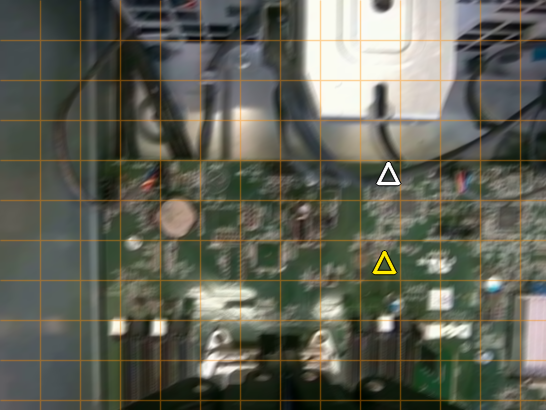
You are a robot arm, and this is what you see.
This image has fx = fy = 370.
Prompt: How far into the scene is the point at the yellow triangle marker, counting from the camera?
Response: Somewhere near 20.7 cm.

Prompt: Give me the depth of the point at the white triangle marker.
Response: Close to 19.5 cm.

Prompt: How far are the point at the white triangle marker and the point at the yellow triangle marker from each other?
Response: Straight line: 5.0 cm.

